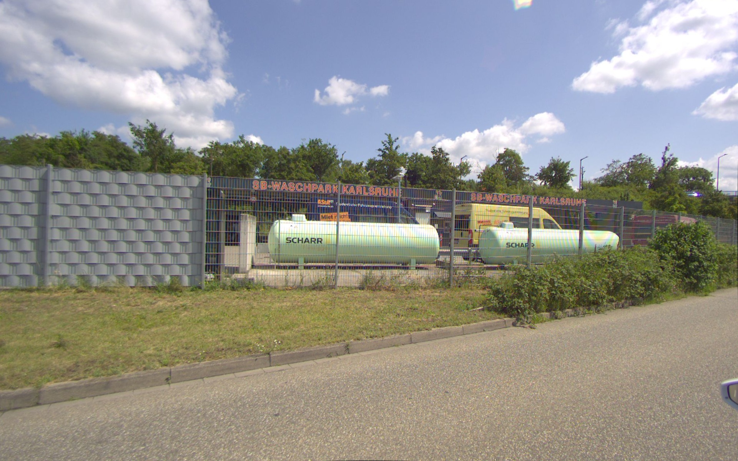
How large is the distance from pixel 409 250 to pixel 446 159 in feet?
151

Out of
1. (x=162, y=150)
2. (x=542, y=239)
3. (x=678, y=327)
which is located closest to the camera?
(x=678, y=327)

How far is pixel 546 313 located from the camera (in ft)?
22.9

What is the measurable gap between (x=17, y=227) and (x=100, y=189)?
56.5 inches

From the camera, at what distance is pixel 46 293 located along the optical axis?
20.3ft

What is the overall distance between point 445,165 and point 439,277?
47382 millimetres

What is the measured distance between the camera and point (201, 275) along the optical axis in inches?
282

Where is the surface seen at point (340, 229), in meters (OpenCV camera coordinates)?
(-0.95, -0.12, 11.39)

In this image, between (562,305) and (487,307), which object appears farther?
(562,305)

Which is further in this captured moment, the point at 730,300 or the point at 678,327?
the point at 730,300

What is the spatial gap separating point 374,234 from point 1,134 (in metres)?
90.6

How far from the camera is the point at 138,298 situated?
6308 mm

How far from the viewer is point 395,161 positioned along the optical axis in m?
56.5

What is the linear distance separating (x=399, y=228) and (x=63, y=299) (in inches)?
326

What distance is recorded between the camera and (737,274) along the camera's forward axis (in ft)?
44.0

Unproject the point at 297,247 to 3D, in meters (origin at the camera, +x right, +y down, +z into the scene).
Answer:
(-2.17, 0.40, 11.00)

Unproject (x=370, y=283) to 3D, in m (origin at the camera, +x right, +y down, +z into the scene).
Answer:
(-0.03, 1.01, 7.96)

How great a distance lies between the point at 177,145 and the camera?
6355 cm

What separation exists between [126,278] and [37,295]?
1214 millimetres

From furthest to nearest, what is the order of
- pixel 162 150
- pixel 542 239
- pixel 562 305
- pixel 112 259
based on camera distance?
pixel 162 150 → pixel 542 239 → pixel 562 305 → pixel 112 259

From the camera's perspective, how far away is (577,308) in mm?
7580

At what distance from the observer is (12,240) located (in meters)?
6.44

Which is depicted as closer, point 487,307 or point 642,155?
point 487,307
